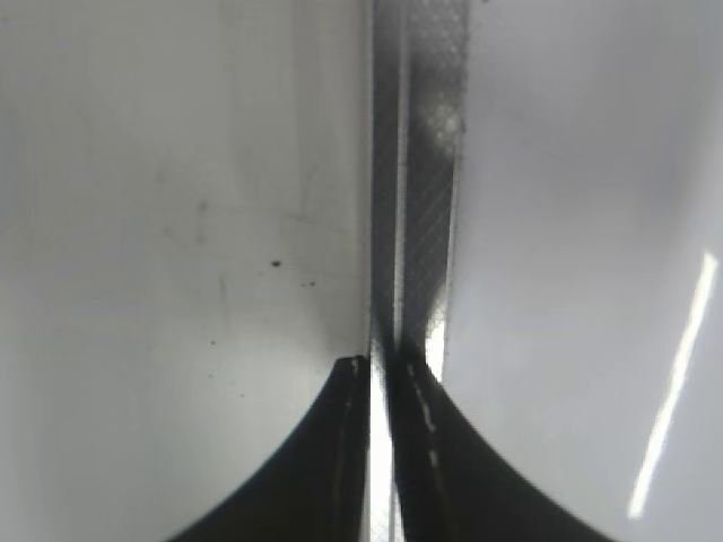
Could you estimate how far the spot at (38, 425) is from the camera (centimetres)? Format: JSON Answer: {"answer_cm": 12.9}
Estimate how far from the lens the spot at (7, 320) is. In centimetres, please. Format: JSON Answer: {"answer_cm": 11.8}
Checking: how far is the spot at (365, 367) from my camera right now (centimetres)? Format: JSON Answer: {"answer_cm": 12.1}
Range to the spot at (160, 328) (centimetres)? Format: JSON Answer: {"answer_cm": 12.0}
